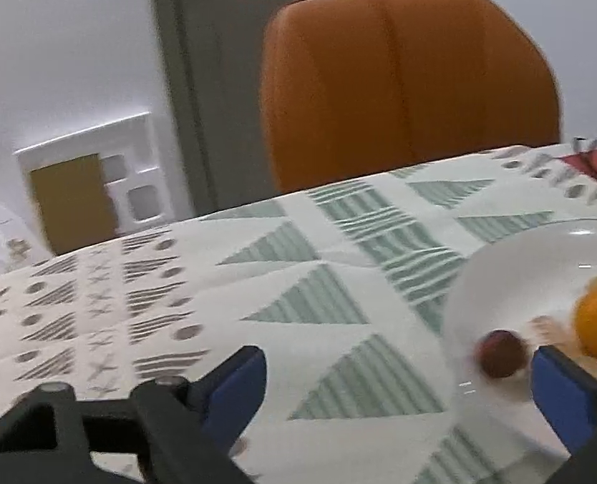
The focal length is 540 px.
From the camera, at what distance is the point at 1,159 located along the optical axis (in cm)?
153.4

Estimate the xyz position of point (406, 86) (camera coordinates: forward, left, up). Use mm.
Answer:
(775, -159, 238)

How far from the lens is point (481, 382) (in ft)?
0.778

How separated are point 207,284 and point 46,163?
4.591 ft

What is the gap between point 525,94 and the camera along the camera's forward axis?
0.754 meters

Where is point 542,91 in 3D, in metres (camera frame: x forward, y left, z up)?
(0.743, -0.375, 0.238)

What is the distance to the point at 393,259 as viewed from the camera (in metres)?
0.381

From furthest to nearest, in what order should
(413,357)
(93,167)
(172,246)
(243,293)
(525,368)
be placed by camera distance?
(93,167), (172,246), (243,293), (413,357), (525,368)

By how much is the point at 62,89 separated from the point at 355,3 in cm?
112.4

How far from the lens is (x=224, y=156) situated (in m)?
1.719

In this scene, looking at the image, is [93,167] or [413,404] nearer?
[413,404]

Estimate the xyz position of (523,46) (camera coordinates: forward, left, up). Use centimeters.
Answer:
(74.0, -34.3, 31.1)

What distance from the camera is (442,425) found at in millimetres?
253

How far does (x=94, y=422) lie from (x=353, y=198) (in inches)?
15.99

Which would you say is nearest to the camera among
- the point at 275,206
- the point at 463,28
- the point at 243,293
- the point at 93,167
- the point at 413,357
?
the point at 413,357

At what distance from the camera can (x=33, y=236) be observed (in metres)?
1.531

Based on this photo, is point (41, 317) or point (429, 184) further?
point (429, 184)

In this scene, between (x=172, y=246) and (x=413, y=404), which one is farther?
(x=172, y=246)

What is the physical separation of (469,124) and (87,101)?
1.223m

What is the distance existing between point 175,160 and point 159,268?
1311mm

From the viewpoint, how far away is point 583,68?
1.036 metres

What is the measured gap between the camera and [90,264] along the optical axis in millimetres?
452

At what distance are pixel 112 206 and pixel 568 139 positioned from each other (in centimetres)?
135.2
